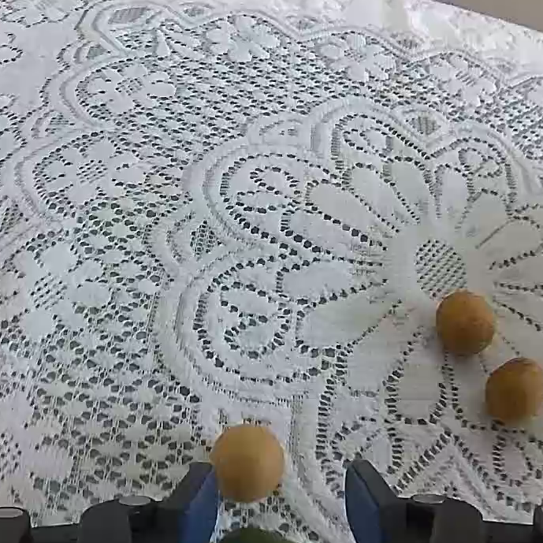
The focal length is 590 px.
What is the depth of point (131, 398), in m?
0.22
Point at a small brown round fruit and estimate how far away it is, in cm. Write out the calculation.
Pixel: (245, 455)
Edges: (238, 425), (259, 500)
Apparent size = sqrt((259 - 238)^2 + (500 - 425)^2) = 78 px
Physical size: about 2.7 cm
Depth = focal length * physical size / apparent size = 590 * 2.7 / 78 = 20.4 cm
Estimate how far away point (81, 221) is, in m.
0.26
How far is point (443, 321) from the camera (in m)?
0.24
